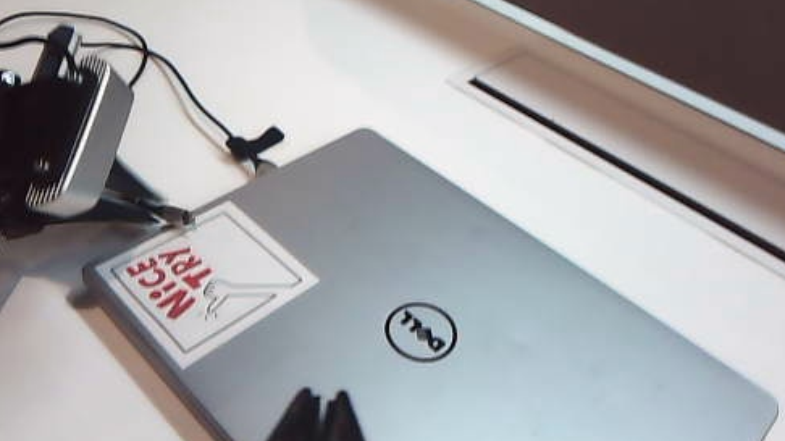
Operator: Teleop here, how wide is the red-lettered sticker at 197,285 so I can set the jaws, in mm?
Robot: 90 mm
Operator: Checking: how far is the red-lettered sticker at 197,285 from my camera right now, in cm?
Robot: 41.7 cm
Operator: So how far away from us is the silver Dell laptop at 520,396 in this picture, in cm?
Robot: 38.2 cm
